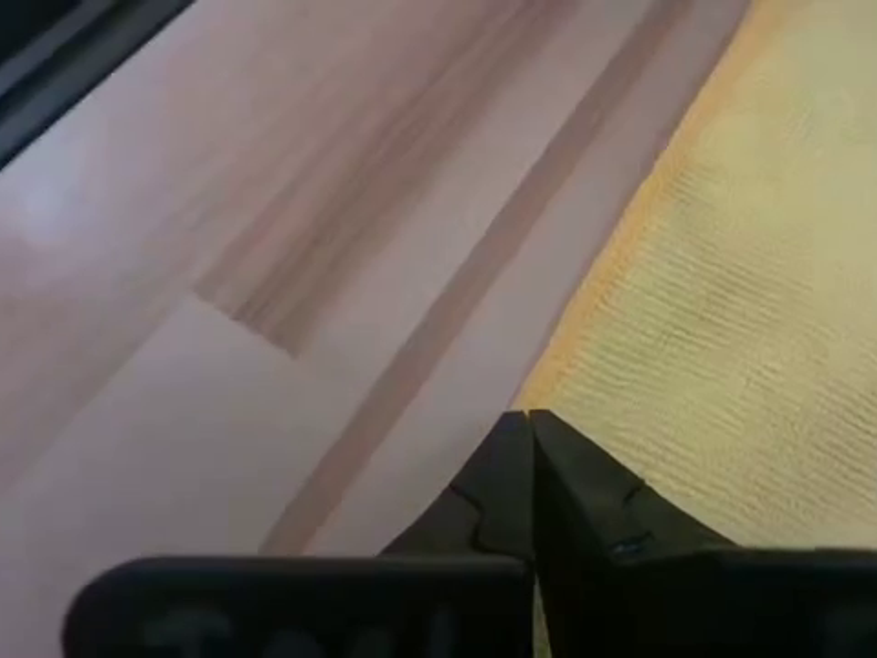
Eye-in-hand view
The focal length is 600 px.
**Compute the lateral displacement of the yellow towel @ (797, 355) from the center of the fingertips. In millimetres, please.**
Close to 57 millimetres to the right.

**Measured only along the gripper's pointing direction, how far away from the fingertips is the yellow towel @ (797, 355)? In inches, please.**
0.6 inches or so.

